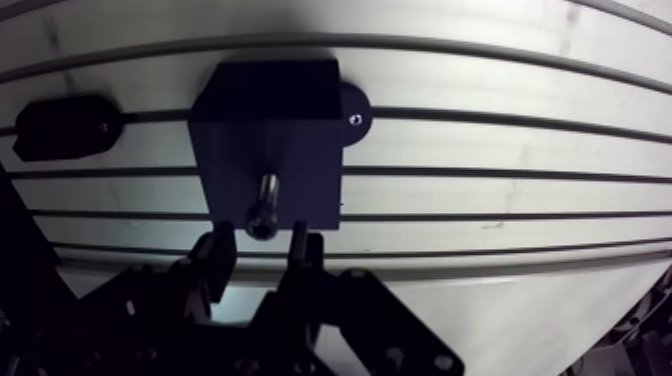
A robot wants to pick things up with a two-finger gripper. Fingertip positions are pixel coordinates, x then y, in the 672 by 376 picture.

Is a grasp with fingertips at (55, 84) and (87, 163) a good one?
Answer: Yes

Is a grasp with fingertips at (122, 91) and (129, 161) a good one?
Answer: No

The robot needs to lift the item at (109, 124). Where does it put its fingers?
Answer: [[46, 77], [77, 169]]

